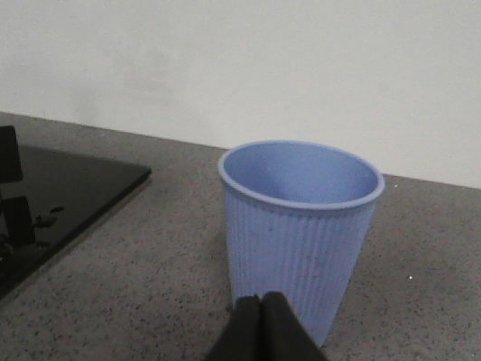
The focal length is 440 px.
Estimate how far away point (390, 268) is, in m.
0.339
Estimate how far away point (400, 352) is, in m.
0.263
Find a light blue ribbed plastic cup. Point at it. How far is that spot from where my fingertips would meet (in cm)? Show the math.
Where the fingertips would meet: pixel (266, 327), depth ≈ 11.7 cm
Light blue ribbed plastic cup: pixel (298, 191), depth ≈ 26.7 cm
Forward = object depth - fingertip depth = 26.7 - 11.7 = 15.0 cm
Right of the fingertips ≈ 2.0 cm
Down from the fingertips ≈ -4.1 cm
Distance = √(forward² + right² + down²) = √(15.0² + 2.0² + (-4.1)²) = 15.7 cm
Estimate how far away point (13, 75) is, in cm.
54.4
